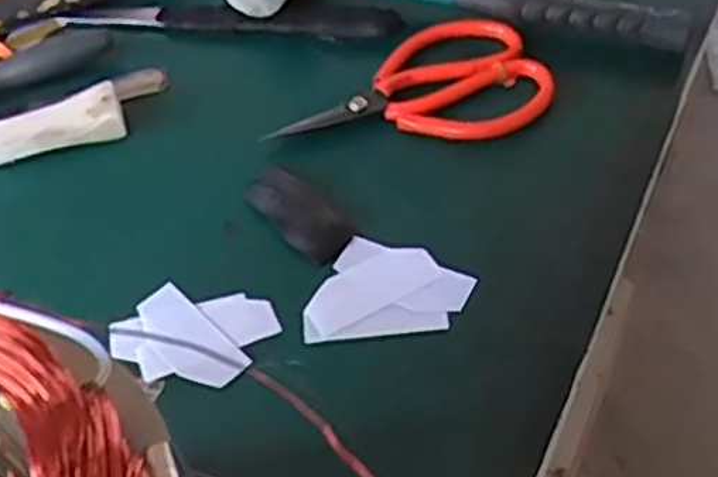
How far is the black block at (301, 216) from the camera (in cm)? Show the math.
Edge pixels: (261, 172), (339, 255)
Real span ≈ 6.1 cm
Apparent span = √((339 - 261)² + (255 - 172)²) = 114 px
Focal length ≈ 900 px
Distance from the camera = focal length × real span / apparent span = 900 × 6.1 / 114 = 48.2 cm
